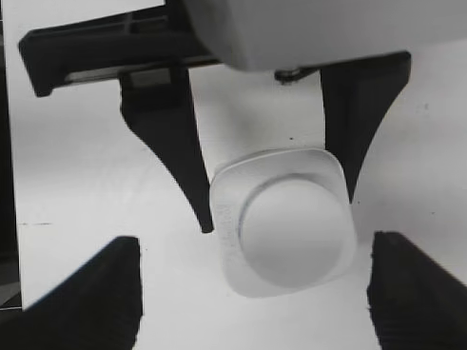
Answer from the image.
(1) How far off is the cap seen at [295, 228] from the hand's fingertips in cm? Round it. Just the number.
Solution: 5
